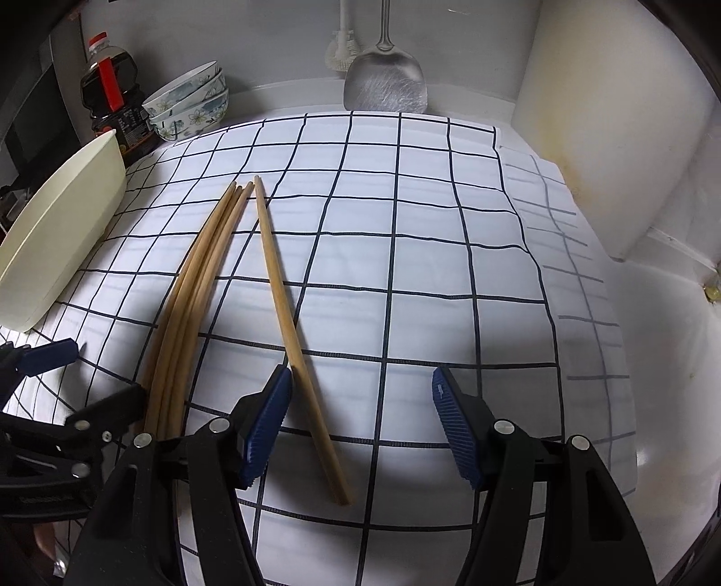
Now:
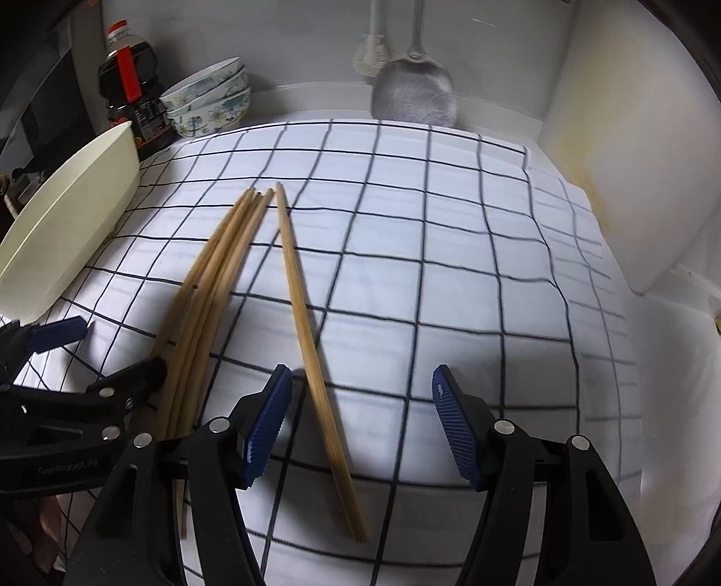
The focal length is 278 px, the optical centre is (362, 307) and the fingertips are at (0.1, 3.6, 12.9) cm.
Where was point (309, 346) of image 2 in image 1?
[288, 318]
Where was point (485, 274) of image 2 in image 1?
[456, 243]
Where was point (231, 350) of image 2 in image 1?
[218, 328]
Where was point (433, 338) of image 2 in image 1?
[406, 303]
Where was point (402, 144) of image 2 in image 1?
[374, 132]
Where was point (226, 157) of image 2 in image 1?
[208, 156]
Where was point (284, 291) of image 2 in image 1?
[264, 272]
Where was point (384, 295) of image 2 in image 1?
[358, 268]
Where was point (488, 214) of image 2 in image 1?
[458, 190]
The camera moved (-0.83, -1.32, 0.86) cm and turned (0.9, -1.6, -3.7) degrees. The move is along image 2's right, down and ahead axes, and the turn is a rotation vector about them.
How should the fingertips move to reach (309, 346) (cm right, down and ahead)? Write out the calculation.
Match in image 1: (288, 318)
Lens distortion: small
With the camera's turn undone = (288, 318) rotated by (-0.9, 1.6, 3.7) degrees = (296, 318)
Parallax in y = 318 - 346 = -28 px
Pixels from centre = 318 - 307 = 11 px
Depth = (focal length × move down - pixels from centre × move ahead) / parallax = (278 × (-1.32) - 11 × 0.86) / (-28) = (-366.96 - 9.46) / (-28) = -376.42 / (-28) = 13.4 cm
Right of the camera = (x - centre x) × depth / focal length = (309 - 362) × 13.4 / 278 = -2.6 cm
Down from the camera = (y - centre y) × depth / focal length = (346 - 307) × 13.4 / 278 = 1.9 cm
Offset = (right, down, depth) - fingertips = (-2.6, 1.9, 13.4) - (0.1, 3.6, 12.9) = (-2.7, -1.7, 0.5) cm
Between the fingers? maybe
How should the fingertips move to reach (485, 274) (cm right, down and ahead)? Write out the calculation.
Match in image 1: (456, 243)
Lens distortion: small
With the camera's turn undone = (456, 243) rotated by (-0.9, 1.6, 3.7) degrees = (468, 253)
Parallax in y = 253 - 274 = -21 px
Pixels from centre = 253 - 307 = -54 px
Depth = (focal length × move down - pixels from centre × move ahead) / parallax = (278 × (-1.32) - (-54) × 0.86) / (-21) = (-366.96 - (-46.44)) / (-21) = -320.52 / (-21) = 15.3 cm
Right of the camera ≈ 7.4 cm
Down from the camera ≈ -2.0 cm
Offset = (right, down, depth) - fingertips = (7.4, -2.0, 15.3) - (0.1, 3.6, 12.9) = (7.3, -5.6, 2.4) cm
Between the fingers? no
